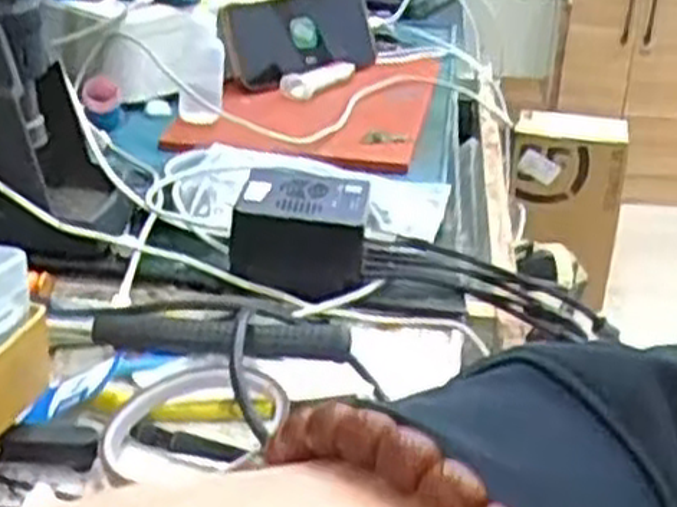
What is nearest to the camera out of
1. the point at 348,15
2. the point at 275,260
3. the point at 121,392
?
the point at 121,392

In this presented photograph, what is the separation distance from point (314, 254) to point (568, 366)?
1.235ft

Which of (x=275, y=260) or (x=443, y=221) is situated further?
(x=443, y=221)

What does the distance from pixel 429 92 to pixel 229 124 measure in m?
0.267

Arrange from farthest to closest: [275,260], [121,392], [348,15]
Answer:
[348,15] → [275,260] → [121,392]

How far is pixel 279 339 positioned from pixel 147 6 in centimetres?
43.4

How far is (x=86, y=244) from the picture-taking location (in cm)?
64.1

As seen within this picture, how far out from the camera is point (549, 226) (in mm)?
2346

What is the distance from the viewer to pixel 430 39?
3.929ft

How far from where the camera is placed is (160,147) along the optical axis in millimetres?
825

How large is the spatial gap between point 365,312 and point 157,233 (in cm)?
17.2

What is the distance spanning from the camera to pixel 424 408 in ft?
0.760

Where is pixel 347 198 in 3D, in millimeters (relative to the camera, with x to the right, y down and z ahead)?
(5, -33, 639)

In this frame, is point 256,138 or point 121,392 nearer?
point 121,392

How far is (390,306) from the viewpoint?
62.0 centimetres

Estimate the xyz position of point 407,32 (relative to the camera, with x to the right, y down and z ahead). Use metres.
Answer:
(0.078, -0.251, 1.182)

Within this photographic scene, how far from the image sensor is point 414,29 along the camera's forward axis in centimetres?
119.6

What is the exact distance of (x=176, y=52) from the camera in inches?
33.31

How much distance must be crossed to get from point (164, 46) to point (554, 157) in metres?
1.490

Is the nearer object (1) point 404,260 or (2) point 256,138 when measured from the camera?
(1) point 404,260

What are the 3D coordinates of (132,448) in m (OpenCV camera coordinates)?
(-0.098, 0.094, 0.499)

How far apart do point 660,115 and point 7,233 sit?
2.312m

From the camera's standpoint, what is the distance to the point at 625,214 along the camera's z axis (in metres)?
2.839
